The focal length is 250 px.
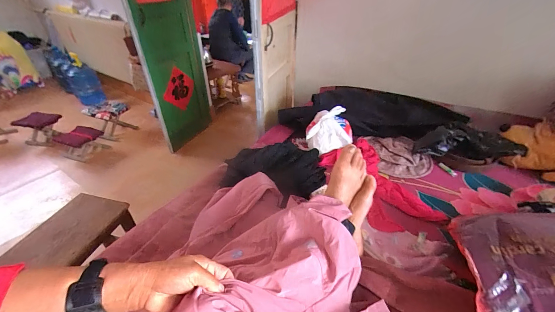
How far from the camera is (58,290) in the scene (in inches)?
11.41

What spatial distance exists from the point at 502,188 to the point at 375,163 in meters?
0.42

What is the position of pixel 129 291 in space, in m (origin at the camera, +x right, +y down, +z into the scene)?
(-0.187, 0.172, 0.313)

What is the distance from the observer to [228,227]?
2.171ft

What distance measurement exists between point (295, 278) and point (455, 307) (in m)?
0.33

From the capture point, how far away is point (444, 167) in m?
0.91

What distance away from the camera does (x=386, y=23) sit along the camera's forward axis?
107.4 cm

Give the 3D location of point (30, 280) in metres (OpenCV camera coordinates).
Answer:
(-0.289, 0.146, 0.289)

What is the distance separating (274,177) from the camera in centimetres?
79.4

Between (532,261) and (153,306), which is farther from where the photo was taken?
(532,261)

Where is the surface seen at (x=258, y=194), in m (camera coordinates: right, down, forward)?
(-0.053, 0.107, 0.684)

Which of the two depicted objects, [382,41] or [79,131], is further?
[79,131]

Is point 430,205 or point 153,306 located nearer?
point 153,306

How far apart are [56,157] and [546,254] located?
2821mm

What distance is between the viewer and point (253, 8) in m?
0.90

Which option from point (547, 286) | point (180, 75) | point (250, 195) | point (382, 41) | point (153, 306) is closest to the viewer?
point (153, 306)

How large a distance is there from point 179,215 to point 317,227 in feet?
1.43

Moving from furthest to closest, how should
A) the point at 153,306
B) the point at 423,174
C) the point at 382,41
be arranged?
1. the point at 382,41
2. the point at 423,174
3. the point at 153,306

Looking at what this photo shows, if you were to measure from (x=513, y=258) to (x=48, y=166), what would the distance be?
9.134 ft

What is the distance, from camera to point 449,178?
0.89 meters

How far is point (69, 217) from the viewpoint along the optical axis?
979mm

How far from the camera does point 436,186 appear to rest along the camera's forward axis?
0.84 m

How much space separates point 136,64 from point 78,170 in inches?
43.16
